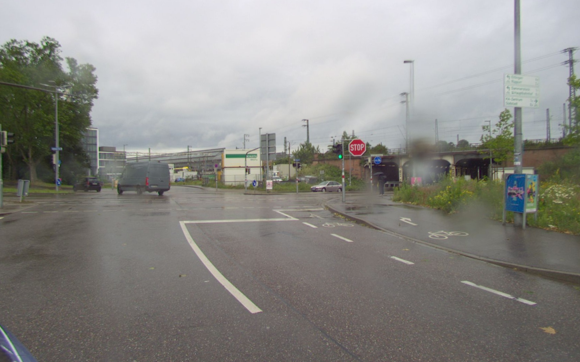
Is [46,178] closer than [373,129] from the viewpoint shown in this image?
No

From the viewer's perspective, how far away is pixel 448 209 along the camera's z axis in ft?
37.6

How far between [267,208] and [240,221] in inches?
166

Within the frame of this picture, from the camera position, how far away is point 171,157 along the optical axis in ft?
189

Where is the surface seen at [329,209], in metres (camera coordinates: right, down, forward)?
(1.64, 1.15, 14.58)

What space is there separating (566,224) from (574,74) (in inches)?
421

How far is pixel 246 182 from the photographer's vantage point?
47805mm

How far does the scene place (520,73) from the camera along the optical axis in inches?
319

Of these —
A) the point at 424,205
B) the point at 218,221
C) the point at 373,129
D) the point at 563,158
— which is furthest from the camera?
the point at 563,158

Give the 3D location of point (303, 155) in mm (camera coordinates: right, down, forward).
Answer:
(2984, -5828, 79623)

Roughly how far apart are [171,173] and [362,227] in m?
20.5

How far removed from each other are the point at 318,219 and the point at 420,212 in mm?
6300

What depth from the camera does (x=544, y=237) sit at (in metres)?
7.82

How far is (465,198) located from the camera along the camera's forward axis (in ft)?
37.7

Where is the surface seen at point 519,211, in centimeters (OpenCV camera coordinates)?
(595, 76, 914)

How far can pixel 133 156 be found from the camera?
5503 centimetres

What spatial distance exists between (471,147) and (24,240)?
5408 centimetres

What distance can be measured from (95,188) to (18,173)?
33.9m

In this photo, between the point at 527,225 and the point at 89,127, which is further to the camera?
the point at 89,127

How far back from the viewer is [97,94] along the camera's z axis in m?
53.1

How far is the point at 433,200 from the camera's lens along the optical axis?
13.4 metres

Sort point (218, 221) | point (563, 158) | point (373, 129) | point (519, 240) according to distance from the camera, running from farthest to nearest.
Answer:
point (563, 158) → point (373, 129) → point (218, 221) → point (519, 240)

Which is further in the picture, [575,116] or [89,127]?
[89,127]
